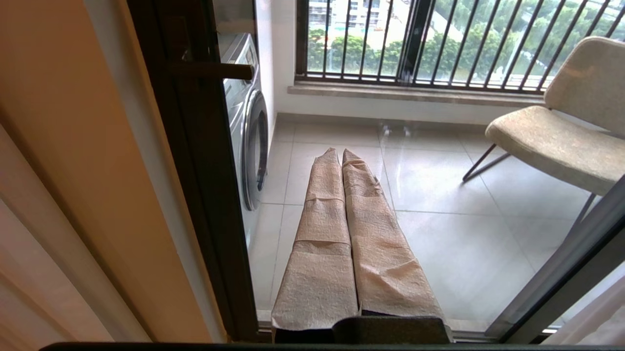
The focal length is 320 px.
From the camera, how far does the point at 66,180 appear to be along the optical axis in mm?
562

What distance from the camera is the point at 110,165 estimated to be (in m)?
0.532

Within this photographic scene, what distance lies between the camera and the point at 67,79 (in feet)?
1.433

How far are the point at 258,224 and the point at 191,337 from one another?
27.11 inches

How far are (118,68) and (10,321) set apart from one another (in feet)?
1.991

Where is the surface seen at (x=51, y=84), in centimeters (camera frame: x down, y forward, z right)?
(-14.2, 44.3, -37.7)

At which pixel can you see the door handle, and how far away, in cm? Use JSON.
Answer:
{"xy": [215, 71], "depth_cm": 44.1}

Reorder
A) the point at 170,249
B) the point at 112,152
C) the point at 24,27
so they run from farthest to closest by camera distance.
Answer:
the point at 170,249
the point at 112,152
the point at 24,27

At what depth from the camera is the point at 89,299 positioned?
27.50 inches

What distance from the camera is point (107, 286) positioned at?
2.424 feet

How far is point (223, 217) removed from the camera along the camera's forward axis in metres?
0.733

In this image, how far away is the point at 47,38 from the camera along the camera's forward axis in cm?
40.3

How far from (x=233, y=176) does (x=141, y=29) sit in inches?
11.75

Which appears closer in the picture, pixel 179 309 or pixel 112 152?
pixel 112 152

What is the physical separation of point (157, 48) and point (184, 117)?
0.122m

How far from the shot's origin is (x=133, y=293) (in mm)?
802

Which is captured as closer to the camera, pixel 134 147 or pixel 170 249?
pixel 134 147

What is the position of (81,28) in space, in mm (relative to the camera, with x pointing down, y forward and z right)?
(-196, 392, -296)
